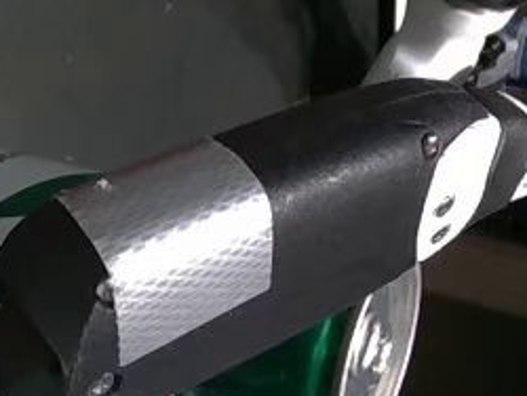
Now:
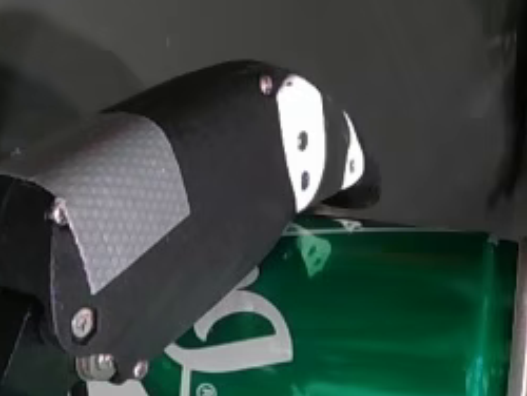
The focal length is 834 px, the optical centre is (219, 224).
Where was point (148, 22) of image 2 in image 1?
[47, 150]
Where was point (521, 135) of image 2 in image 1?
hidden
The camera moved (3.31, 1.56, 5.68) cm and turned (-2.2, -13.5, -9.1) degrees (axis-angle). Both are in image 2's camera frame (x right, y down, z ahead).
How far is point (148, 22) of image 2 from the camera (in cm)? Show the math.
Same point in image 1: (47, 150)
Lens distortion: small
Corrected for the turn = (47, 150) rotated by (2.2, 13.5, 9.1) degrees = (261, 109)
Disparity in x = 261 - 148 = 113 px
Pixels from centre = 261 - 219 = 42 px
Depth = (focal length * move right - pixels from centre * move ahead) / disparity = (834 * 3.31 - 42 * 5.68) / 113 = (2760.54 - 238.56) / 113 = 2521.98 / 113 = 22.3 cm
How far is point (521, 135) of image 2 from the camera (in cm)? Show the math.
Same point in image 1: hidden, so can't triangulate
Estimated depth: about 42.3 cm
